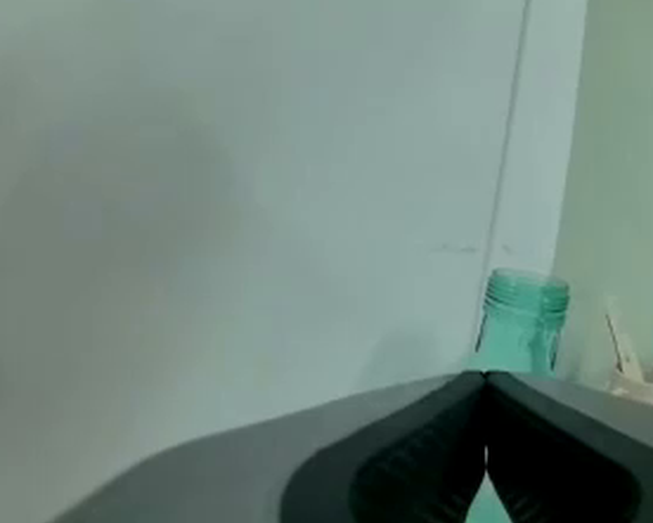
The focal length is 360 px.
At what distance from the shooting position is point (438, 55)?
299 millimetres

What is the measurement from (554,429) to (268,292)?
0.277 metres

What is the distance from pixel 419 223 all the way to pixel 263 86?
18.5 centimetres

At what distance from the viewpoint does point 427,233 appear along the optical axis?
0.333m

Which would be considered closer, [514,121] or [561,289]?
[561,289]

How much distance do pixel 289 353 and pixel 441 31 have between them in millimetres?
338

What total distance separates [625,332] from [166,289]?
1.692 ft

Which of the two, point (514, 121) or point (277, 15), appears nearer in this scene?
point (277, 15)

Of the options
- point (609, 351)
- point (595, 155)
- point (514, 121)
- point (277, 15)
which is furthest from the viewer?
point (595, 155)

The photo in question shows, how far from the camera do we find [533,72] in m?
0.309

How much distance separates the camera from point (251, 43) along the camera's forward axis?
11.21 inches

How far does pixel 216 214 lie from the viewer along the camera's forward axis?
311mm

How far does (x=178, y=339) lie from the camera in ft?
1.074

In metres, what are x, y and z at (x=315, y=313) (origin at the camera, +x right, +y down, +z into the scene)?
(-0.010, 0.046, 0.336)

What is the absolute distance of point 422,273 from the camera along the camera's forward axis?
34.1 centimetres

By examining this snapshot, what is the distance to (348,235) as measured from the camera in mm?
326

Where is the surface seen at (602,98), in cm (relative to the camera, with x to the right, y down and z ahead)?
(44.5, -27.3, 43.1)

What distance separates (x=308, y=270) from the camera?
1.077ft

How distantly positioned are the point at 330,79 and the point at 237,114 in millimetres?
83

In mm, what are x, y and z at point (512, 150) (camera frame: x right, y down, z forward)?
(188, -116, 325)

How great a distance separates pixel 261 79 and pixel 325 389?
11.02 inches

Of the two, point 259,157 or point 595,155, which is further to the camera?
point 595,155

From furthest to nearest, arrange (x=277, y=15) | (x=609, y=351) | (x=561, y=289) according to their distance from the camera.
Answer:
(x=609, y=351)
(x=277, y=15)
(x=561, y=289)
